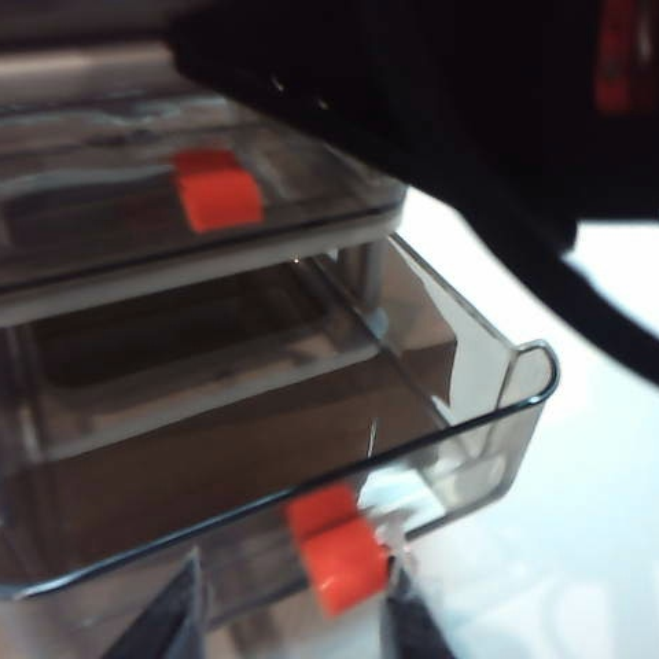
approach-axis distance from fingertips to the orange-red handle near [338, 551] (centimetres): 2.9
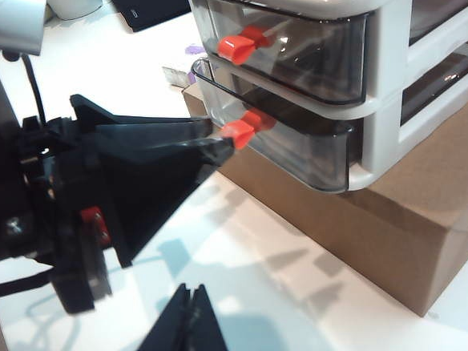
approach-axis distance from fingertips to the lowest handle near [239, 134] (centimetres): 12.9
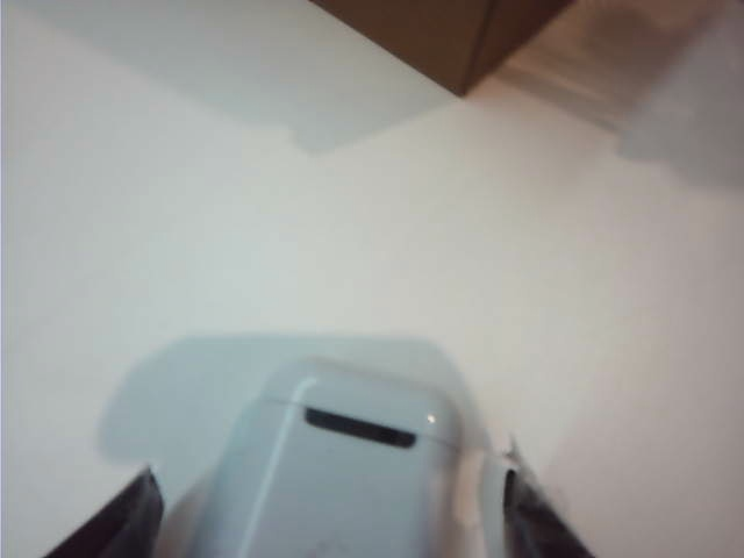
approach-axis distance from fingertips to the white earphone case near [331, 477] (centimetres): 0.7
